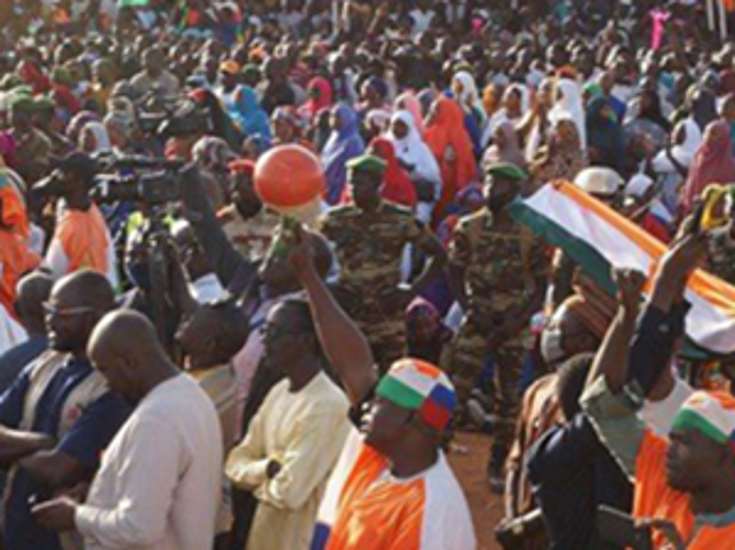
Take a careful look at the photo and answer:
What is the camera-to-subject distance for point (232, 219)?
9507 millimetres

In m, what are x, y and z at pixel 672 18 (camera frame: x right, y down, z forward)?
(3.83, -3.23, 25.81)

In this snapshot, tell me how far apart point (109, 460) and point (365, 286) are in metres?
4.30

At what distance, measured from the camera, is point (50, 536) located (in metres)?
6.00

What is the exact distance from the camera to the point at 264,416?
6.52 m

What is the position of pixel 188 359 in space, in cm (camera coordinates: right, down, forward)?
(-61, 29, 696)

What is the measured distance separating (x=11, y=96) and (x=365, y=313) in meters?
4.63

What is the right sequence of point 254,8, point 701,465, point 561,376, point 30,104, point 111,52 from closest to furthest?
point 701,465 < point 561,376 < point 30,104 < point 111,52 < point 254,8

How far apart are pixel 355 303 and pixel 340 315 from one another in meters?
3.68

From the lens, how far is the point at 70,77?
55.5ft

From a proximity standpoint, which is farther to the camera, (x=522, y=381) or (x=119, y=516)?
(x=522, y=381)

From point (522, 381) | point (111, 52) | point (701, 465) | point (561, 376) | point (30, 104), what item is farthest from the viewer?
point (111, 52)

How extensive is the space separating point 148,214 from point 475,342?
4.18m

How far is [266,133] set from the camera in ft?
51.1

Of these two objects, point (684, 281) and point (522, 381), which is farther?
point (522, 381)

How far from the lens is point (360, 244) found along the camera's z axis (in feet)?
32.3

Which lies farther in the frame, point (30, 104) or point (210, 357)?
point (30, 104)

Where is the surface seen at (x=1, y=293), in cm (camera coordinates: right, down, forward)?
(-164, 8, 918)

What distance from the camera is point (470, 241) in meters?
10.2

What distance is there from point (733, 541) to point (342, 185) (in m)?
8.77

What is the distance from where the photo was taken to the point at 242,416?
308 inches

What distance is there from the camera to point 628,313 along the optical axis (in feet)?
16.8

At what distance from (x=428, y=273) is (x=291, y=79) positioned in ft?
26.8
